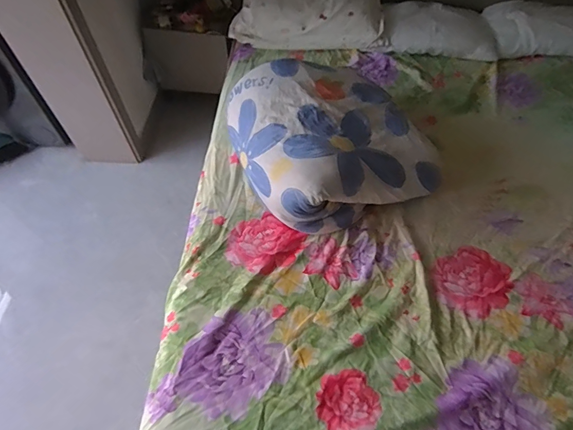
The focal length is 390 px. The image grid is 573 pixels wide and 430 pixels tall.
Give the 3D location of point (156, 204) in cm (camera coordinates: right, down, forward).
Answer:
(-54.5, -4.5, 168.4)

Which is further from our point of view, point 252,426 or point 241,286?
point 241,286

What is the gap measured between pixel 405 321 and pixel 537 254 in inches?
17.56

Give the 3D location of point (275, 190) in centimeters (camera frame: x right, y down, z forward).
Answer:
(-2.6, -6.4, 101.7)

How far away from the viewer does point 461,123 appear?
4.502ft

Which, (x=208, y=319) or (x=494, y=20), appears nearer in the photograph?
(x=208, y=319)

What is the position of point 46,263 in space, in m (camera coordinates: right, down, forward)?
(-0.985, 0.198, 1.669)

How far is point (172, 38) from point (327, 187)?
4.027 feet

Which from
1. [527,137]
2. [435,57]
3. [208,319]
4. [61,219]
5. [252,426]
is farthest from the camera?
[61,219]

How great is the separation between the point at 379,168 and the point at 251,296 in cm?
47.3

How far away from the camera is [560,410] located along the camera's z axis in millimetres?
850

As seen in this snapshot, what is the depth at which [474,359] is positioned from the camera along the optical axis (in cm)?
92.4

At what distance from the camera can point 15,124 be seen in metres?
1.763

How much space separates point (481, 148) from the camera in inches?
51.17

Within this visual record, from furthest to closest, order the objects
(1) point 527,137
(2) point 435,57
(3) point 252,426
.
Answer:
(2) point 435,57 > (1) point 527,137 > (3) point 252,426

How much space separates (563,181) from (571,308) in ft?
1.480

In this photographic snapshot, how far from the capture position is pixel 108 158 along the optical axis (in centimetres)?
182.7

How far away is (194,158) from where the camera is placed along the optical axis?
176.2 centimetres

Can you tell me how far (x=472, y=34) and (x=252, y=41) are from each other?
884 mm

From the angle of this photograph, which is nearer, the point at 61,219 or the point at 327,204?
the point at 327,204

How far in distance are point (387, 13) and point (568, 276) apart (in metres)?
1.151

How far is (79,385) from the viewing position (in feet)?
4.466

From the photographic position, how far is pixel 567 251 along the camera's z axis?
3.525ft
